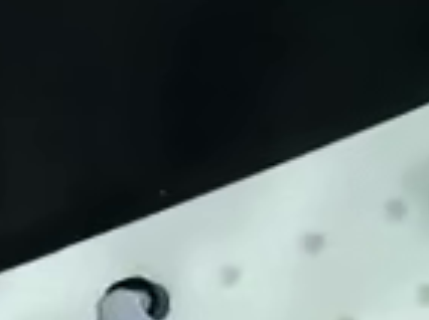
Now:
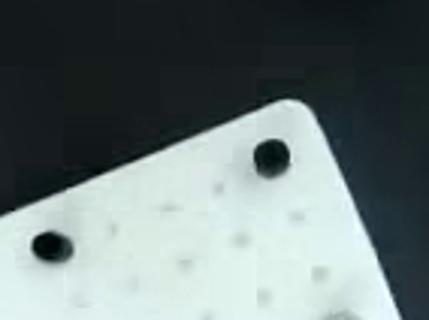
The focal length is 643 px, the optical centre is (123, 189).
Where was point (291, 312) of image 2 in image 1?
out of view
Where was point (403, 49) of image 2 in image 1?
out of view
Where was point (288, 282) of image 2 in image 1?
out of view
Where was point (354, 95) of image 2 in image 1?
out of view
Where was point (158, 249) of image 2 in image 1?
[304, 307]
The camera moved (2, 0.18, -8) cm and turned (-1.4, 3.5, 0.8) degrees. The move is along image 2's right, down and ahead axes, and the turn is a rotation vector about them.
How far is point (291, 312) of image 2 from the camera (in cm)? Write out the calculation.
In image 1: out of view, so can't triangulate
Depth ≈ 20.3 cm
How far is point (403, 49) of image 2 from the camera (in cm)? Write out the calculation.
In image 1: out of view, so can't triangulate
Depth ≈ 21.7 cm
